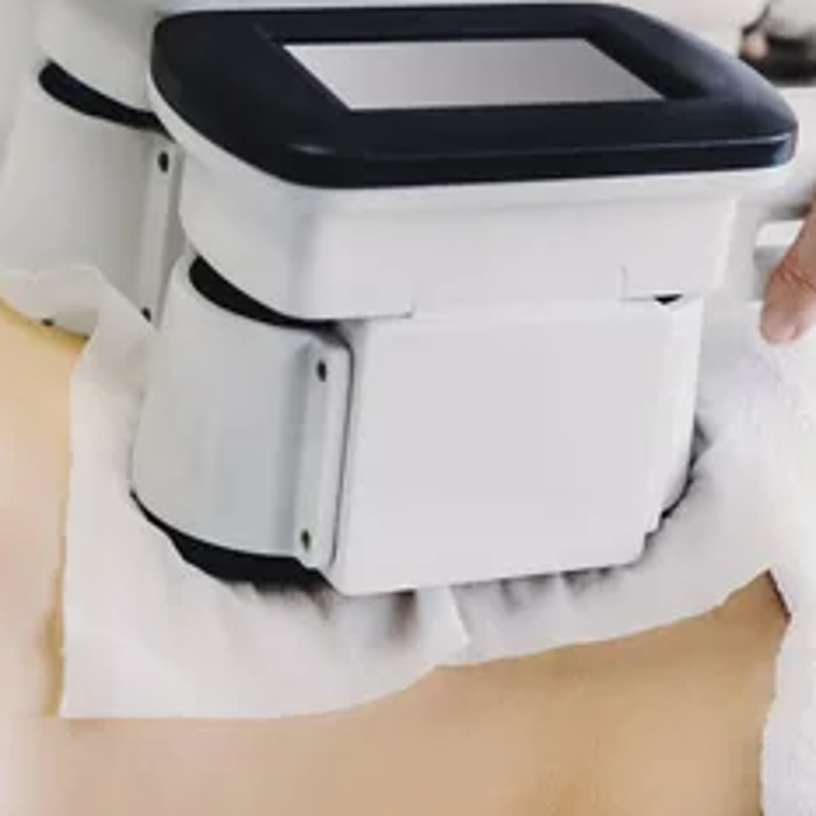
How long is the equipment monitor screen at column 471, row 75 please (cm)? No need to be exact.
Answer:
roughly 10 cm
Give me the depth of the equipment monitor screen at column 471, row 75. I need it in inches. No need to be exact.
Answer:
roughly 35 in
